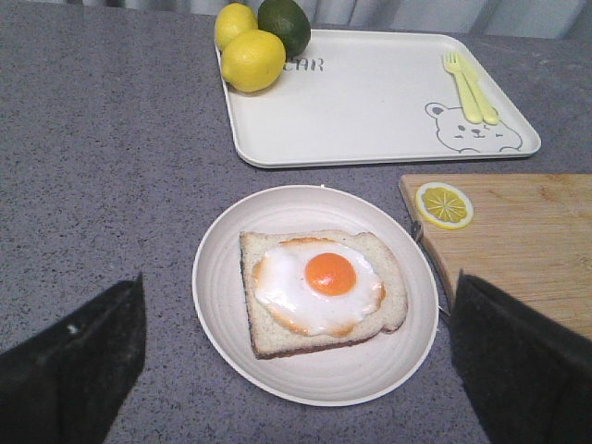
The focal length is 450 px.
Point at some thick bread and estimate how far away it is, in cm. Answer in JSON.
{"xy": [272, 341], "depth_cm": 33.4}
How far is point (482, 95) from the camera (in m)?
0.619
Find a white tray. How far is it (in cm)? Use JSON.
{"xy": [350, 102], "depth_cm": 57.2}
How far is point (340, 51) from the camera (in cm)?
64.6
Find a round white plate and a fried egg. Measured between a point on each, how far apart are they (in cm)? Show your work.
Round white plate: at (350, 375), depth ≈ 34.0 cm
Fried egg: at (317, 286), depth ≈ 36.0 cm
Offset in the image plane ≈ 6.6 cm
Depth offset = 36.0 - 34.0 = 2.0 cm
Total distance = sqrt(offset in the image plane^2 + depth offset^2) = sqrt(6.6^2 + 2.0^2) = 6.9 cm
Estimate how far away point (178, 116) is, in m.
0.505
